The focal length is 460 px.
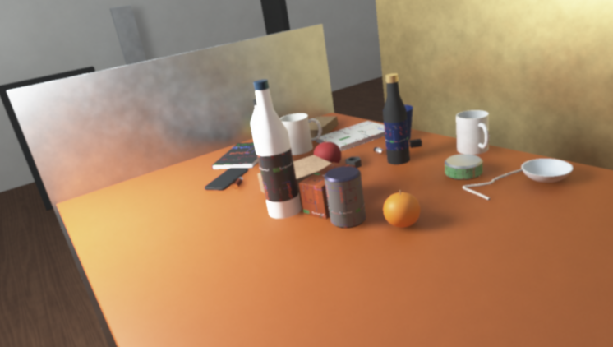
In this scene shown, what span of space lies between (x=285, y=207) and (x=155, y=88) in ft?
2.18

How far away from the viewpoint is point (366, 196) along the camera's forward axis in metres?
1.07

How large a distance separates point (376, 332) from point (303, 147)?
32.22 inches

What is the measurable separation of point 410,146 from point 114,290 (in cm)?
85.3

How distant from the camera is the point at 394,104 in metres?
1.16

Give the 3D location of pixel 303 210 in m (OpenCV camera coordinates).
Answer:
(-0.006, 0.083, 1.025)

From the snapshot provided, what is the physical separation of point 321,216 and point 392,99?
0.37 m

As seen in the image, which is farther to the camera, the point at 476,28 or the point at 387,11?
the point at 387,11

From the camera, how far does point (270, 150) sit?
96.6 cm

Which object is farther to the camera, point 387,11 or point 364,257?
point 387,11

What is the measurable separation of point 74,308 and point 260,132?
1514 mm

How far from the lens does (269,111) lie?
0.96 meters

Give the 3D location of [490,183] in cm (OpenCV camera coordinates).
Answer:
(41.0, 2.3, 102.2)

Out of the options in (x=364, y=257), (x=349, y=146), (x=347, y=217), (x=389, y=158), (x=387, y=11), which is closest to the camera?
(x=364, y=257)

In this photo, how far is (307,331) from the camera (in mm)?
674

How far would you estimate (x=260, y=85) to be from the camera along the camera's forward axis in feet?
3.08

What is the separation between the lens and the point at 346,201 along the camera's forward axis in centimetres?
91.3

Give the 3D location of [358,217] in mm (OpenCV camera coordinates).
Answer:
(106, 89, 932)

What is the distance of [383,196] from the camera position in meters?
1.05

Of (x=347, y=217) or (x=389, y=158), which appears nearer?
(x=347, y=217)

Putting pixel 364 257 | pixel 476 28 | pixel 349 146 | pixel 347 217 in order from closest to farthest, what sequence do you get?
pixel 364 257, pixel 347 217, pixel 349 146, pixel 476 28

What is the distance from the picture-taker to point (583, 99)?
4.208 ft

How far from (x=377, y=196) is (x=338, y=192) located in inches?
6.96
